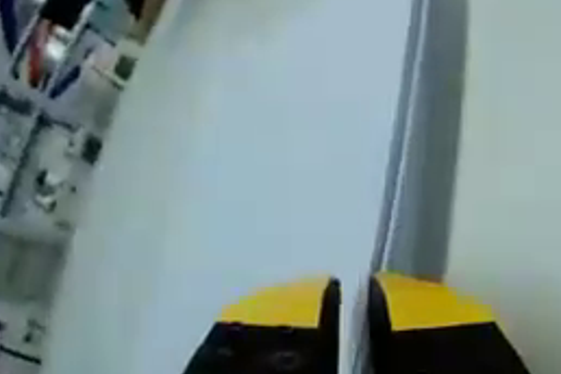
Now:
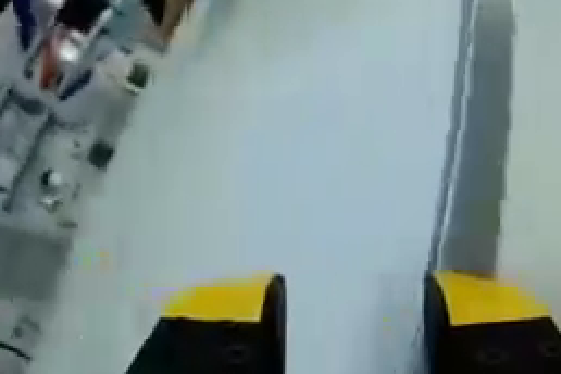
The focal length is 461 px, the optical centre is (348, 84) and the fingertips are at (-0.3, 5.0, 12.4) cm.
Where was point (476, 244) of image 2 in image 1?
[423, 245]
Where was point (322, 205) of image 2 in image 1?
[293, 200]
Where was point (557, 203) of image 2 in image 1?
[520, 194]
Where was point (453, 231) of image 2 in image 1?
[399, 232]
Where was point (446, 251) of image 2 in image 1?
[392, 253]
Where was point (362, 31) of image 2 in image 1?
[330, 15]
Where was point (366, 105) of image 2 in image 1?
[334, 93]
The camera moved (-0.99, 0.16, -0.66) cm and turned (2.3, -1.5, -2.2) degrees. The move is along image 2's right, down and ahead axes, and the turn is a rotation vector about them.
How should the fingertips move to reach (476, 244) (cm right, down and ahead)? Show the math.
Match in image 1: (423, 245)
Lens distortion: too large to triangulate
Estimated depth ≈ 14.8 cm
Right of the camera ≈ 4.4 cm
Down from the camera ≈ 5.5 cm
From the fingertips = (right, down, depth) - fingertips = (4.4, 5.5, 14.8) - (-0.3, 5.0, 12.4) = (4.7, 0.5, 2.4) cm
Between the fingers? no
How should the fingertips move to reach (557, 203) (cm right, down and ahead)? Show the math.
Match in image 1: (520, 194)
Lens distortion: too large to triangulate
Estimated depth ≈ 13.5 cm
Right of the camera ≈ 6.8 cm
Down from the camera ≈ 3.9 cm
From the fingertips = (right, down, depth) - fingertips = (6.8, 3.9, 13.5) - (-0.3, 5.0, 12.4) = (7.1, -1.1, 1.1) cm
Between the fingers? no
